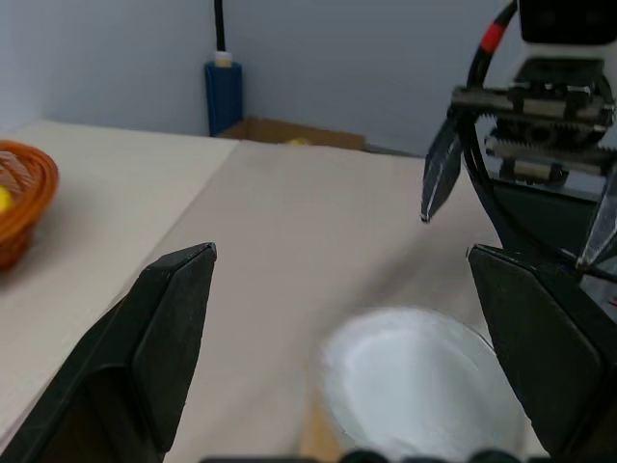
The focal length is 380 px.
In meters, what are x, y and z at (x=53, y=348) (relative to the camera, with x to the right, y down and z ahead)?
(-0.201, 0.093, 0.296)

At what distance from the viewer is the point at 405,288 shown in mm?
361

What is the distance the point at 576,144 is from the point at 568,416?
5.87 inches

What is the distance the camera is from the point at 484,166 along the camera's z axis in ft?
0.641

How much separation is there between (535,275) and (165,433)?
0.076m

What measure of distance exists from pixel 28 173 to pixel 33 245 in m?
0.084

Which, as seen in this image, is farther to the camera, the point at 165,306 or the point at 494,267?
the point at 494,267

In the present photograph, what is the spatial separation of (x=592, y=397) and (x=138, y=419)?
0.074 meters

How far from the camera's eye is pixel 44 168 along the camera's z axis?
0.390 metres

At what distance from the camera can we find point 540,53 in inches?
6.81

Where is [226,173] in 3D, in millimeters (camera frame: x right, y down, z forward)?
(-126, -89, 582)

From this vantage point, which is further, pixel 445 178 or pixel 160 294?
pixel 445 178

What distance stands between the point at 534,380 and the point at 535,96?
140mm

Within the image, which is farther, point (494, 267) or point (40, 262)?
point (40, 262)

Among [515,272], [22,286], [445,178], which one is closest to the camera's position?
[515,272]

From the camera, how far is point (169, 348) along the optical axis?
0.069 meters

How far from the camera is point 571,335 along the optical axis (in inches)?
2.50

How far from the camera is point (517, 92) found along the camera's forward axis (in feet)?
0.557

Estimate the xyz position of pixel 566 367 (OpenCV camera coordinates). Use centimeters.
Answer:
(4.4, 2.3, 6.5)

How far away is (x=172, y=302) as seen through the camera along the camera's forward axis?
7.1 centimetres

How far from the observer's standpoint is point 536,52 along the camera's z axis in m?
0.174

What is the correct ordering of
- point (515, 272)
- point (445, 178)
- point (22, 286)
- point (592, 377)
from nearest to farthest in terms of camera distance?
point (592, 377) < point (515, 272) < point (445, 178) < point (22, 286)

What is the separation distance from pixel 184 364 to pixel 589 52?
0.201 meters
